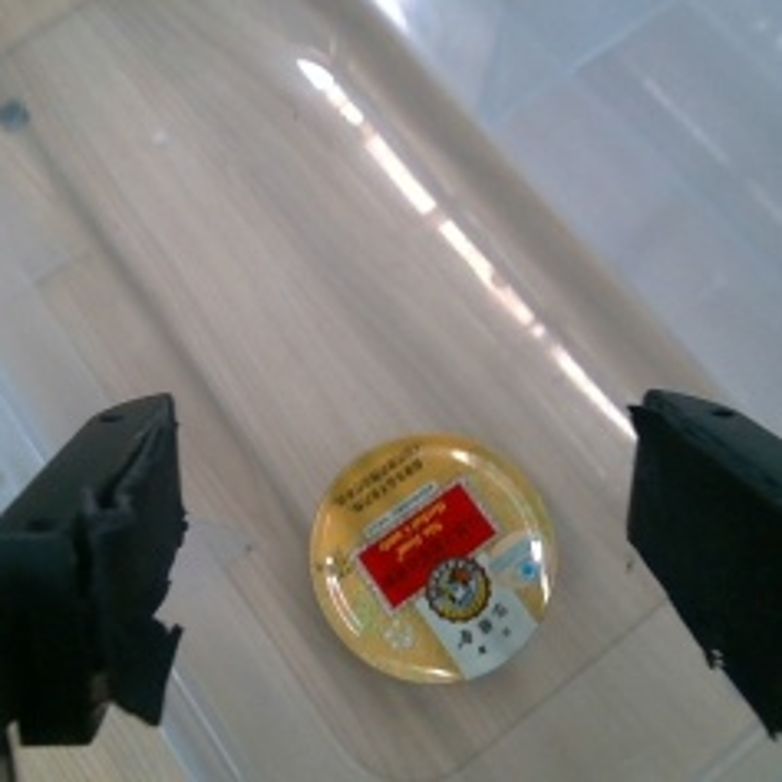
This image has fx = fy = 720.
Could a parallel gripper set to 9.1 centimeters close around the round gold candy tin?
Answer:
yep
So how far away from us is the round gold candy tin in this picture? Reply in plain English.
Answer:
The round gold candy tin sits about 20.2 centimeters away.
